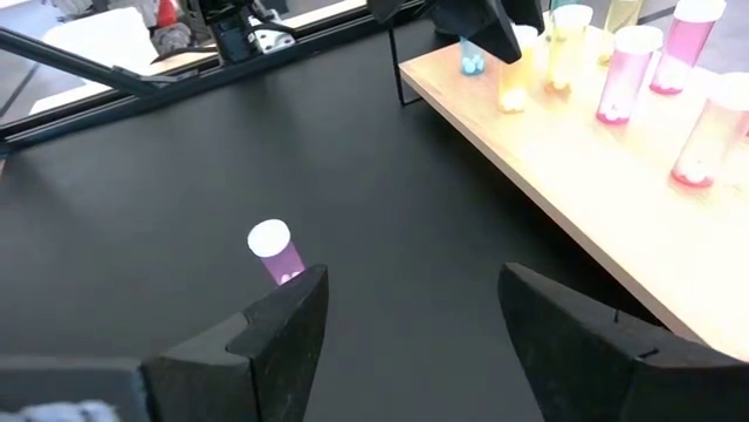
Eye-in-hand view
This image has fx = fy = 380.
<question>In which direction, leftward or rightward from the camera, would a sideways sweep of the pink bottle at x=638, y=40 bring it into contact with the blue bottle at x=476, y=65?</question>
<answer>leftward</answer>
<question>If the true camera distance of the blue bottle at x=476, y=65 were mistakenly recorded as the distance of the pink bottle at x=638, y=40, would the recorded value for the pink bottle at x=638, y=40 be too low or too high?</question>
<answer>too high</answer>
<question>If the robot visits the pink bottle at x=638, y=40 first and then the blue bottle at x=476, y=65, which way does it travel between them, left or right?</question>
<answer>left</answer>
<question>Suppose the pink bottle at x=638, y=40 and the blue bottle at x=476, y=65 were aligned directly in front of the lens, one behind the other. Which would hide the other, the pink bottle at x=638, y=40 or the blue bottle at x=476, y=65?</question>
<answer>the pink bottle</answer>
